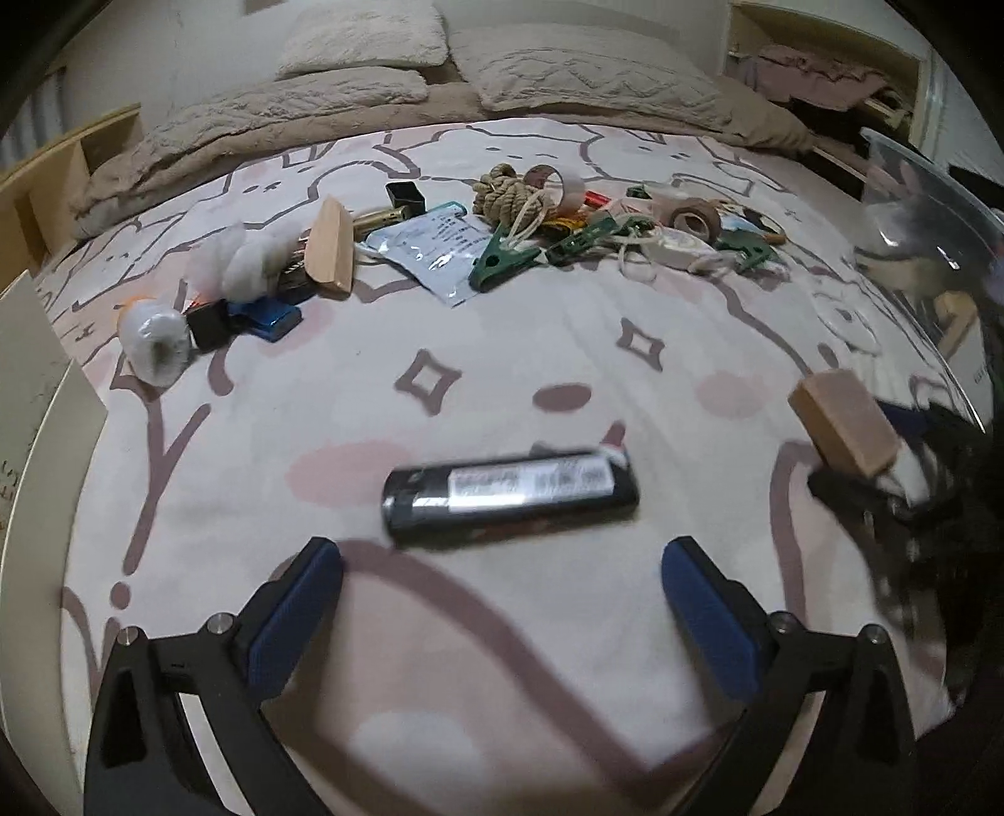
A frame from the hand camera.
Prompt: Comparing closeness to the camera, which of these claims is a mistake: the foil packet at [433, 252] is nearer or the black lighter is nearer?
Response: the foil packet is nearer

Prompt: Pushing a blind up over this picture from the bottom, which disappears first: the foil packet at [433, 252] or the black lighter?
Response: the black lighter

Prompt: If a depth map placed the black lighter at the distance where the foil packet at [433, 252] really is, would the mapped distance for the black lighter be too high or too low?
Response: too high

